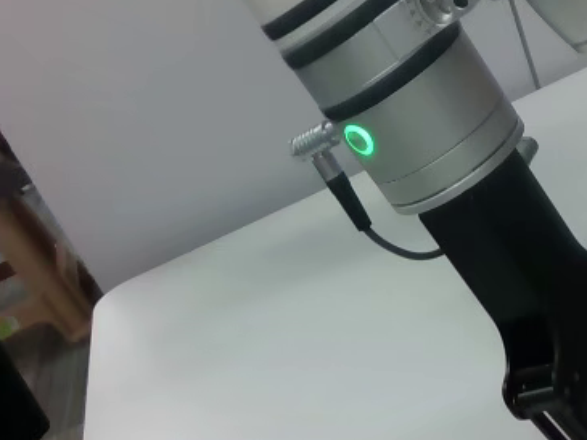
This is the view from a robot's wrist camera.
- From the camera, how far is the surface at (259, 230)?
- ~734 mm
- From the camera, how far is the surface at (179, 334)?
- ~646 mm
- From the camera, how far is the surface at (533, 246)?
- ~337 mm
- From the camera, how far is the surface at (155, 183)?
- ~758 mm
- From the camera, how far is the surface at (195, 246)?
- ~780 mm
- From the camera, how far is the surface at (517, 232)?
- ~335 mm
